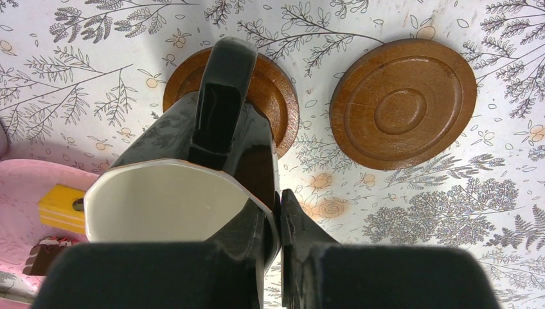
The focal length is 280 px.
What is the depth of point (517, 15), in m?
0.184
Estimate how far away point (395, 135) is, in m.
0.230
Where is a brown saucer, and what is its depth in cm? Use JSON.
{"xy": [403, 99], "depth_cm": 21.4}
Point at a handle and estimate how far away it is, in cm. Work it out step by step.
Pixel: (233, 55)
Endpoints: (199, 96), (241, 108)
Size in pixels = sqrt((241 - 199)^2 + (108 - 96)^2) = 44 px
Physical size: about 1.6 cm
Distance = focal length * physical size / size in pixels = 280 * 1.6 / 44 = 10.2 cm
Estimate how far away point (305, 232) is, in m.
0.084
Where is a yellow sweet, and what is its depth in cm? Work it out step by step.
Pixel: (59, 215)
Endpoints: (59, 227), (69, 187)
Size in pixels = sqrt((69 - 59)^2 + (227 - 187)^2) = 41 px
Physical size: about 4.0 cm
Distance = focal length * physical size / size in pixels = 280 * 4.0 / 41 = 27.3 cm
